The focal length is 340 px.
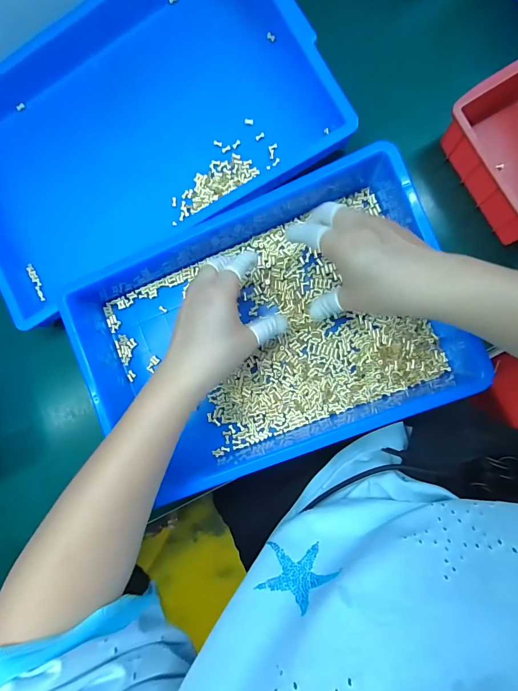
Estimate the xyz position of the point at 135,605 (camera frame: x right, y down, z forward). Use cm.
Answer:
(-10.0, 20.9, 27.3)

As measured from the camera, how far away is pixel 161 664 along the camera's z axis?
24.1 cm

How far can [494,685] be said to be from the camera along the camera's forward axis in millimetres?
181

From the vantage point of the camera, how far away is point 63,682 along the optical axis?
199 mm

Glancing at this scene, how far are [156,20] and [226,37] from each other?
3.58 inches

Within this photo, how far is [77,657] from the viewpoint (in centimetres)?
21.1

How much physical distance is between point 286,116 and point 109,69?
23.6cm

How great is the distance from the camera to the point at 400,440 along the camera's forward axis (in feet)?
1.35

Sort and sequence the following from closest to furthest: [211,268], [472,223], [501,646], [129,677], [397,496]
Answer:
[501,646] → [129,677] → [211,268] → [397,496] → [472,223]

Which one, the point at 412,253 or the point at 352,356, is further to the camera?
the point at 352,356

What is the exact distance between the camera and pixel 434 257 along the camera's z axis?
0.775 feet

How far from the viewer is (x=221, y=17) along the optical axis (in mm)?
394

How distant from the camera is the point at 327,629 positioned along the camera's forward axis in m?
0.23

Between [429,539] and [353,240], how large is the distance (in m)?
0.24

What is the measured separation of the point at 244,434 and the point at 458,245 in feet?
1.12

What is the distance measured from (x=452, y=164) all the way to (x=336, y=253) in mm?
207

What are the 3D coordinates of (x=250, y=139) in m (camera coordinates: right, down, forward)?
(-0.010, -0.233, 0.381)

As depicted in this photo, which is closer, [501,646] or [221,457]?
[501,646]

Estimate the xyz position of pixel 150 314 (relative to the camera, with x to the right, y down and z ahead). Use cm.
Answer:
(-12.7, -3.7, 39.7)

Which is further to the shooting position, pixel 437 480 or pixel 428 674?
pixel 437 480

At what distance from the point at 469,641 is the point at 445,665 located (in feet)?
0.07

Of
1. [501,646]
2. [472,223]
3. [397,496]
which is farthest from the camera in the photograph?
[472,223]

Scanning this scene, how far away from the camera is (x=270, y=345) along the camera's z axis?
377mm
